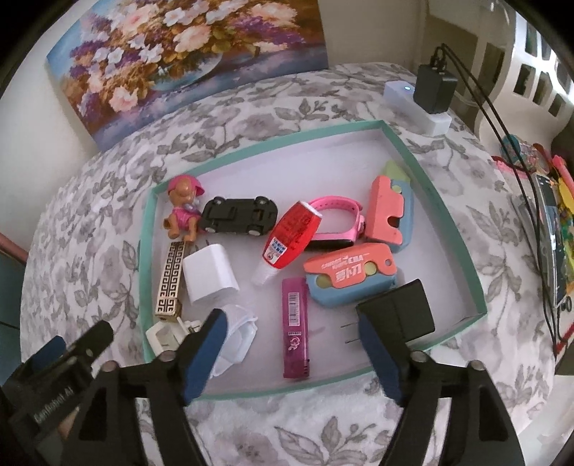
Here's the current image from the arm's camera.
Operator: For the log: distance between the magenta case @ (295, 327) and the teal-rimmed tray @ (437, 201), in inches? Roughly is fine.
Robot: It's about 7 in.
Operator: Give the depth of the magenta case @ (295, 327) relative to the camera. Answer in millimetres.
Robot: I'd estimate 159 mm.
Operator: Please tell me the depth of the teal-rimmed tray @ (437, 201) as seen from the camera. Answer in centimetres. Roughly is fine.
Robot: Approximately 17 cm.
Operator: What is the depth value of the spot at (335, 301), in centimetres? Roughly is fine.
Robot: The depth is 16 cm.
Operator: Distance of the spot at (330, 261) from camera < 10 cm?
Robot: no
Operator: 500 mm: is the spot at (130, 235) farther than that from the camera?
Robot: no
